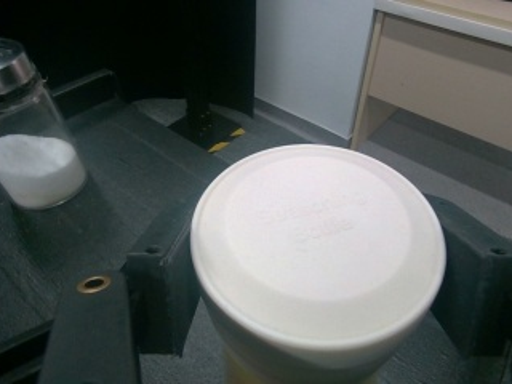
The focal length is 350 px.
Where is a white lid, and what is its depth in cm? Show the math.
Position in the image: (317, 239)
Edges: (192, 246), (444, 246)
Apparent span = 444 − 192 = 252 px
Real span ≈ 5.8 cm
Distance = focal length × real span ÷ apparent span = 350 × 5.8 ÷ 252 = 8.1 cm
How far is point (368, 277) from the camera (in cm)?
7.4
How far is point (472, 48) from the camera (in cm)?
119.2
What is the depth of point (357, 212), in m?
0.087
